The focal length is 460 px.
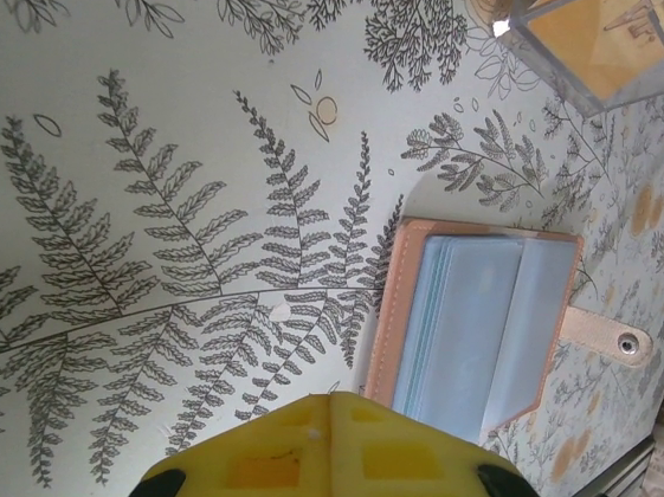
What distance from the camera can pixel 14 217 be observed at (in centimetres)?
8.4

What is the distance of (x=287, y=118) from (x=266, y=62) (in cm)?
1.5

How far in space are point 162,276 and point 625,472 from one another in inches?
26.12

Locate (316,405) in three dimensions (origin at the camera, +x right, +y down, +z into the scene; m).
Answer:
(-0.003, 0.029, 0.084)

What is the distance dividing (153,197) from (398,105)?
0.082 meters

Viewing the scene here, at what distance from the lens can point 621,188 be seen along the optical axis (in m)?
0.303

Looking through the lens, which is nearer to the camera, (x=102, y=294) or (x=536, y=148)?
(x=102, y=294)

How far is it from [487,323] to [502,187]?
0.058 metres

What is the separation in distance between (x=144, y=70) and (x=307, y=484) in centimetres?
8.2

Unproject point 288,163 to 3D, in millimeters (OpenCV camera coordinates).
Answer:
(-12, -22, 122)

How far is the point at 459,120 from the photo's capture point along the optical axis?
167mm

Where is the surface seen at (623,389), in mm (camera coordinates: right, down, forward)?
(282, 137, 448)

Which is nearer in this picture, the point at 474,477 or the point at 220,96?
the point at 474,477

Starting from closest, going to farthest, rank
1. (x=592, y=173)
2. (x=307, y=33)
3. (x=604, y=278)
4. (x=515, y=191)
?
(x=307, y=33)
(x=515, y=191)
(x=592, y=173)
(x=604, y=278)

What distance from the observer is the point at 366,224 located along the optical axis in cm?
14.8

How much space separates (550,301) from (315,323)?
6.07 inches

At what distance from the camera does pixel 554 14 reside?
16.6 centimetres

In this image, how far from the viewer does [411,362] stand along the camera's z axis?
0.547 feet

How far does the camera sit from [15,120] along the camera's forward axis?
8.0 centimetres

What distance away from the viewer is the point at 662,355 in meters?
0.534

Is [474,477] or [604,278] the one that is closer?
[474,477]

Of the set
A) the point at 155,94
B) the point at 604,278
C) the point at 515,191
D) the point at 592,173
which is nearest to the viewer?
the point at 155,94

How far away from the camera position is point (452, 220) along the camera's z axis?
0.180 m
